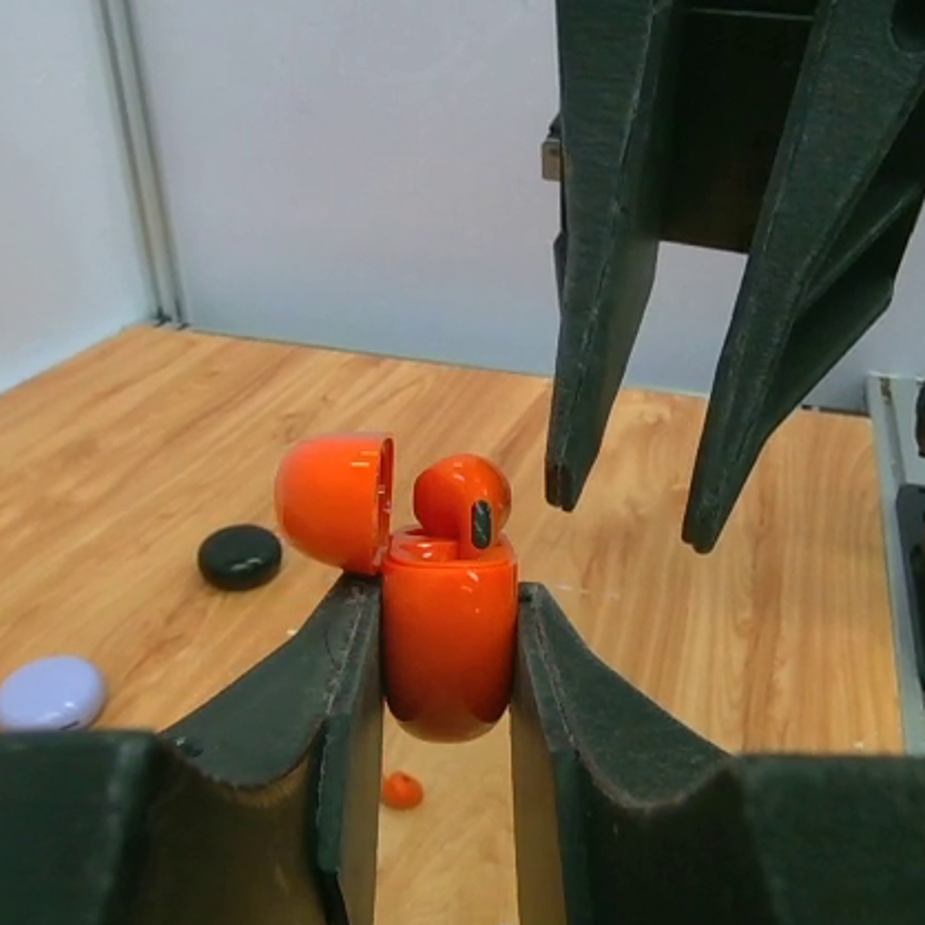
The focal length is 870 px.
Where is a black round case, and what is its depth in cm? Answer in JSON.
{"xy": [242, 554], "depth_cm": 49.8}
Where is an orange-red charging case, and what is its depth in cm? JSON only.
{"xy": [450, 658], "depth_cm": 11.9}
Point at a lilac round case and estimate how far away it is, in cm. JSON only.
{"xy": [49, 693], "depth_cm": 39.9}
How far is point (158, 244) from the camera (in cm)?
93.3
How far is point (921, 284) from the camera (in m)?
0.71
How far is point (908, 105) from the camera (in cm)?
12.0
